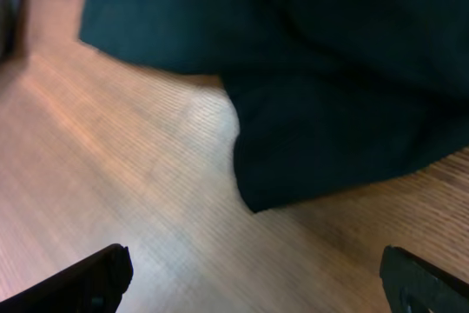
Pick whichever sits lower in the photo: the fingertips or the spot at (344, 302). the spot at (344, 302)
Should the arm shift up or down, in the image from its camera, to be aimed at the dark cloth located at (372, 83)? up
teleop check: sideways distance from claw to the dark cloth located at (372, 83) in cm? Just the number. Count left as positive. -5.4
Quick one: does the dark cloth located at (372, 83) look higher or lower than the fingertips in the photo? higher
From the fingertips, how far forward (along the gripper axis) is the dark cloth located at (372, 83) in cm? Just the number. 6.2
